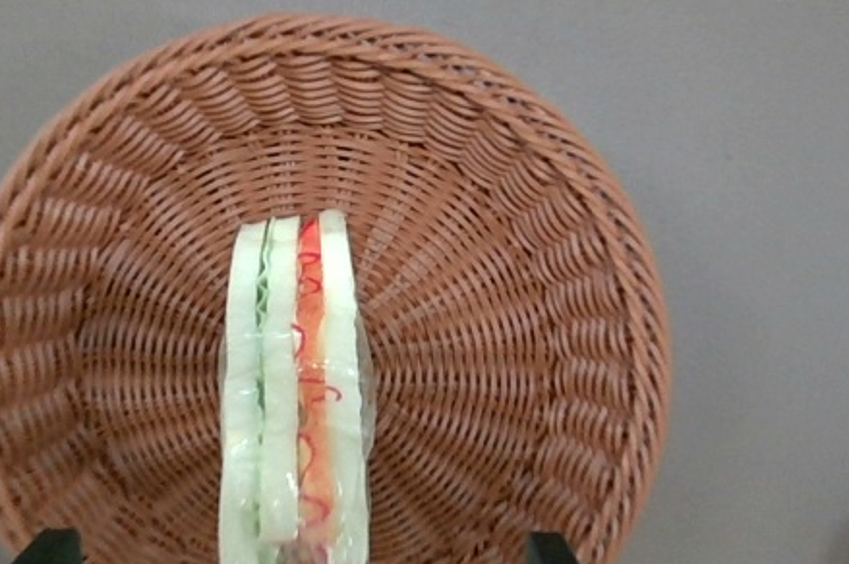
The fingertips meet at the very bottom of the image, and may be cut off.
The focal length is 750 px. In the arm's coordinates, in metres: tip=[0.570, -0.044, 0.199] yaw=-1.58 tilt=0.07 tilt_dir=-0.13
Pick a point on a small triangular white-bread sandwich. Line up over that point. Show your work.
Small triangular white-bread sandwich: at (287, 425)
Going straight down, the gripper lands at: (326, 427)
Gap right in the picture ≈ -0.013 m
Gap up in the picture ≈ 0.001 m
Picture right, in the arm's axes = (cos(yaw), sin(yaw)) = (cos(-1.58), sin(-1.58)) = (-0.009, -1.000)
Picture up, in the arm's axes = (-sin(yaw), cos(yaw)) = (1.000, -0.009)
Move = gap right × picture right + gap up × picture up = -0.013 × (-0.009, -1.000) + 0.001 × (1.000, -0.009) = (0.001, 0.013) m
Goal = tip + move = (0.570, -0.044) + (0.001, 0.013) = (0.571, -0.031) m
Length of the move = √(0.001² + 0.013²) = 0.013 m
Lined up before moving (within 0.02 m)? 0.013 < 0.02, so yes
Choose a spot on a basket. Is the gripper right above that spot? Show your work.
Basket: at (517, 335)
Going straight down, the gripper lands at: (326, 427)
Gap right in the picture ≈ 0.084 m
Gap up in the picture ≈ 0.019 m
Picture right, in the arm's axes = (cos(yaw), sin(yaw)) = (cos(-1.58), sin(-1.58)) = (-0.009, -1.000)
Picture up, in the arm's axes = (-sin(yaw), cos(yaw)) = (1.000, -0.009)
Move = gap right × picture right + gap up × picture up = 0.084 × (-0.009, -1.000) + 0.019 × (1.000, -0.009) = (0.018, -0.084) m
Goal = tip + move = (0.570, -0.044) + (0.018, -0.084) = (0.588, -0.128) m
Length of the move = √(0.018² + (-0.084)²) = 0.086 m
Lined up (within 0.02 m)? 0.086 ≥ 0.02, so no
